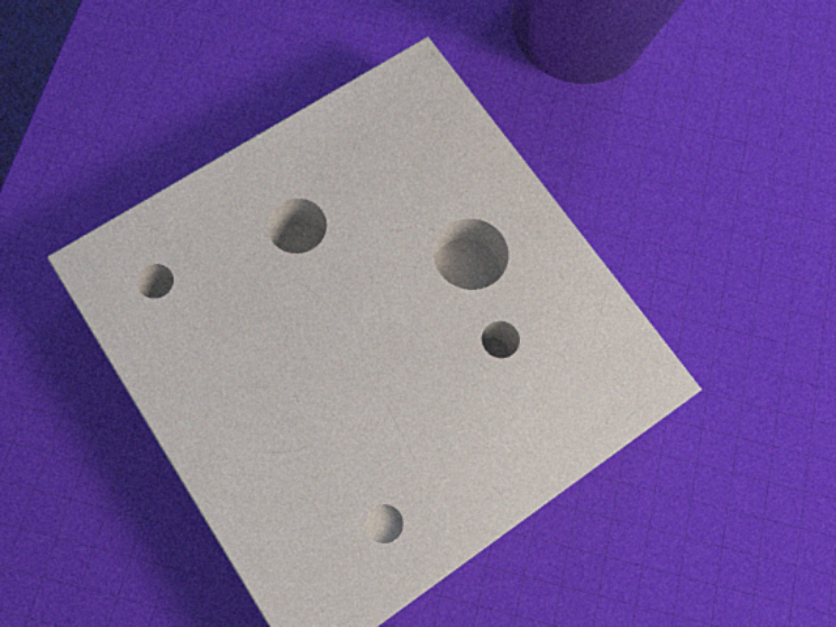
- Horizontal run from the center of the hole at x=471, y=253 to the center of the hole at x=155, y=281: 11.0 cm
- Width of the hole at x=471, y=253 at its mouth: 2.7 cm
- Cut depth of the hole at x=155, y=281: 1.5 cm
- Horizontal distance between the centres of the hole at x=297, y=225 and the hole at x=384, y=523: 10.6 cm
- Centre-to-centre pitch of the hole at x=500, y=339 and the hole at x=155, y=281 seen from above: 12.0 cm
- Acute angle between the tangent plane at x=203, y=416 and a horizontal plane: 0°
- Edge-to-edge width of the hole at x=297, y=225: 2.1 cm
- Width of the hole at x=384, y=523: 1.2 cm
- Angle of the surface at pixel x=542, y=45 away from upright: 7°
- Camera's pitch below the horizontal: 74°
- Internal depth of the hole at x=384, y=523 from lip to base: 0.4 cm
